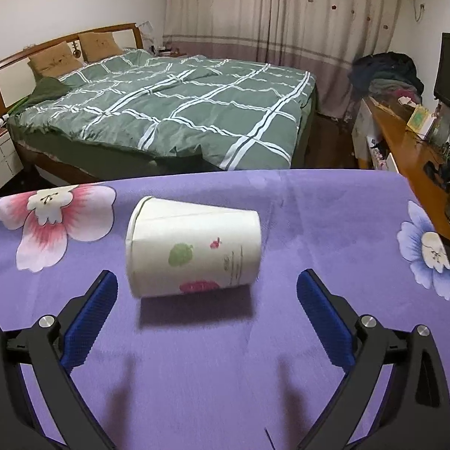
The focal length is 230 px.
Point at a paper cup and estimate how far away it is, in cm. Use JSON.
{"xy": [180, 247], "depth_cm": 13.8}
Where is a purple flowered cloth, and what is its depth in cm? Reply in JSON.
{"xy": [199, 372], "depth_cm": 12.6}
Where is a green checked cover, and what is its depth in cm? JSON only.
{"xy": [234, 113], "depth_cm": 78.7}
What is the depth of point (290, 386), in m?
0.115
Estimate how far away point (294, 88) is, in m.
1.140
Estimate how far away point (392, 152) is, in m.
0.748
